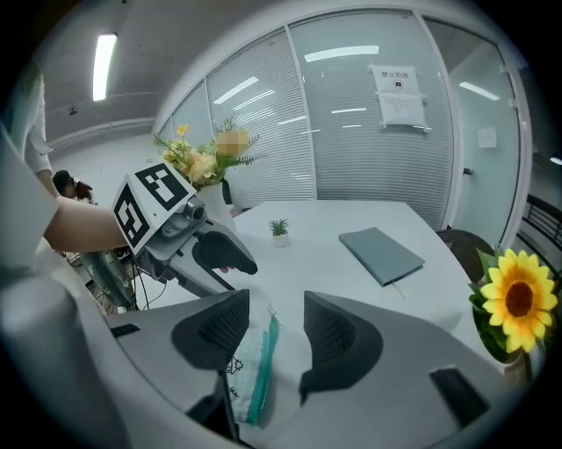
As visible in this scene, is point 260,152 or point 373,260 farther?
point 260,152

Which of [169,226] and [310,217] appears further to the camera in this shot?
[310,217]

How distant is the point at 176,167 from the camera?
0.737 feet

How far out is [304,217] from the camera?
2.089 feet

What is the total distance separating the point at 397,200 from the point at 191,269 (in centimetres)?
122.9

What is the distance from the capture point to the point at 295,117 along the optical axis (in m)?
0.869

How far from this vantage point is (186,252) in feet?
0.438

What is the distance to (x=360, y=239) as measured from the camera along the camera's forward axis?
37.1cm

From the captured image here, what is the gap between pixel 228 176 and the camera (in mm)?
1409

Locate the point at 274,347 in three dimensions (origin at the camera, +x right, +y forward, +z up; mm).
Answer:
(-7, 160, -190)

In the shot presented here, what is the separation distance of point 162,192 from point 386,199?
120.8 centimetres

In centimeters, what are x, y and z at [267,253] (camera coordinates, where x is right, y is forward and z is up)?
(-3.7, 40.8, -9.3)

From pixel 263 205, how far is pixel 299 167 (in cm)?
43.7

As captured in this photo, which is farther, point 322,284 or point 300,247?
point 300,247

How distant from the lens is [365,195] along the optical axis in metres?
0.907

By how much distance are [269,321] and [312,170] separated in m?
1.043

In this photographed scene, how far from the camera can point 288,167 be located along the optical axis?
1076mm
